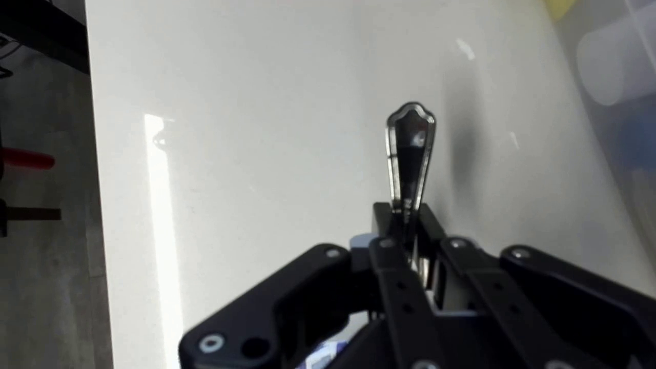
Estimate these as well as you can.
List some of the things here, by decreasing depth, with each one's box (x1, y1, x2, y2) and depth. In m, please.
- white plastic cup: [577, 3, 656, 106], 0.172 m
- clear plastic container: [552, 0, 656, 263], 0.172 m

